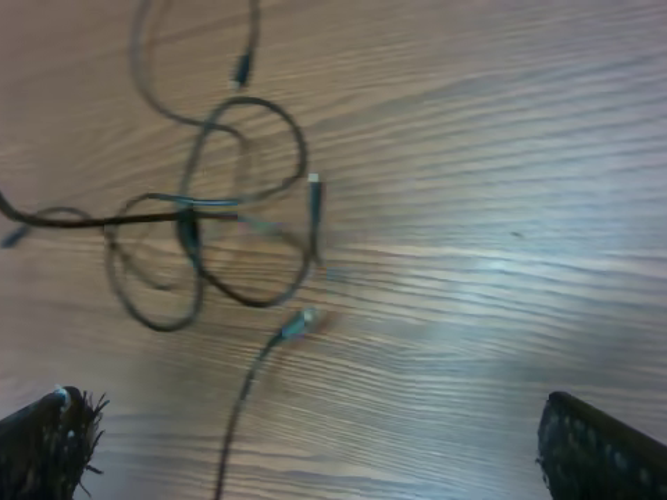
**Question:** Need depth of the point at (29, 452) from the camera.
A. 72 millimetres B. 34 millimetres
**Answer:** A

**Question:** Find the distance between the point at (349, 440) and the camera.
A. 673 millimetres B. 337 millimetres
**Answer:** B

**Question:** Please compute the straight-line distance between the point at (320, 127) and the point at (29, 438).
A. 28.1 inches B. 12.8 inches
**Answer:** B

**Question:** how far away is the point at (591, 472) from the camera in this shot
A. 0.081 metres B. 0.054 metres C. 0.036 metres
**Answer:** A

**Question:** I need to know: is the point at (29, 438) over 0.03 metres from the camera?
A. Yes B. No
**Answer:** A

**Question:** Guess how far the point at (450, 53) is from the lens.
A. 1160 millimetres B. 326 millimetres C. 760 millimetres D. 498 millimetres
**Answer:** B

